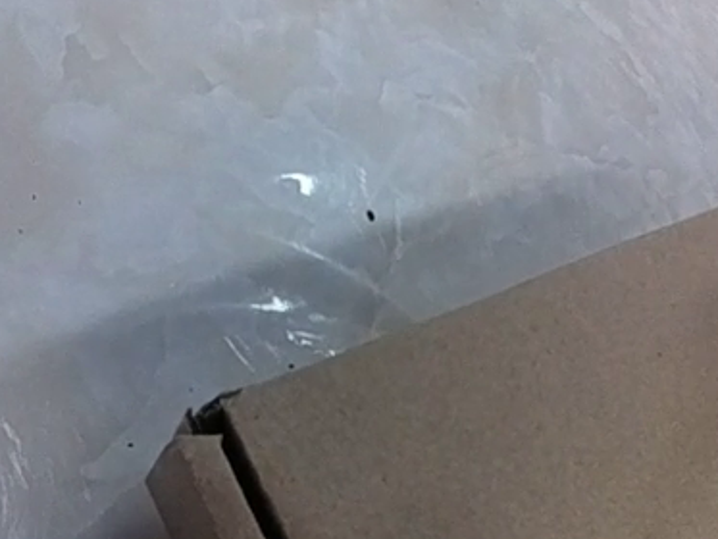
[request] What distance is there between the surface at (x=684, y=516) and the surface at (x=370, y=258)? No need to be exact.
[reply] It's about 4 inches.
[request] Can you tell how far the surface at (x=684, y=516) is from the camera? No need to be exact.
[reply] Estimated at 4 inches.
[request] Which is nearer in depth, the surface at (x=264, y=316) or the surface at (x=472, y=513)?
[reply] That would be the surface at (x=472, y=513).
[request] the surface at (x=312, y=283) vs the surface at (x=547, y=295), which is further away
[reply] The surface at (x=312, y=283) is further away.
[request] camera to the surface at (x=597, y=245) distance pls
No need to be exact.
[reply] Looks like 8 inches.
